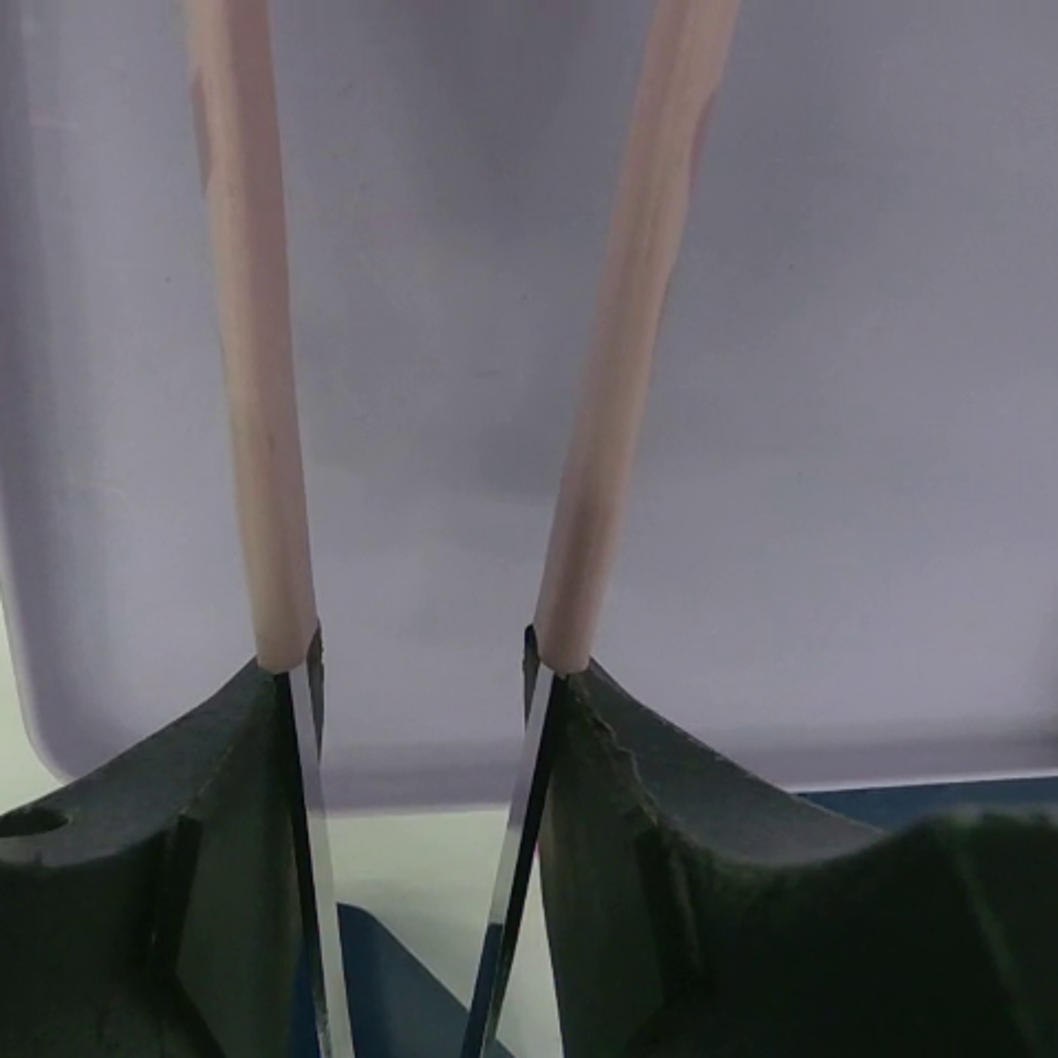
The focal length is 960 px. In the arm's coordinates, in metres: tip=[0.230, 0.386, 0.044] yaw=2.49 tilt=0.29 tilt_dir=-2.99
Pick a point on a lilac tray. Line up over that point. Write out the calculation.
Lilac tray: at (1010, 287)
Where the gripper would land: (387, 518)
Gap right in the image ≈ 0.109 m
Gap up in the image ≈ 0.037 m
Image right, in the arm's axes = (cos(yaw), sin(yaw)) = (cos(2.49), sin(2.49)) = (-0.795, 0.606)
Image up, in the arm's axes = (-sin(yaw), cos(yaw)) = (-0.606, -0.795)
Move = gap right × image right + gap up × image up = 0.109 × (-0.795, 0.606) + 0.037 × (-0.606, -0.795) = (-0.109, 0.037) m
Goal = tip + move = (0.230, 0.386) + (-0.109, 0.037) = (0.121, 0.423) m
Distance to move = √((-0.109)² + 0.037²) = 0.115 m
Lined up already (within 0.02 m)? 0.115 ≥ 0.02, so no
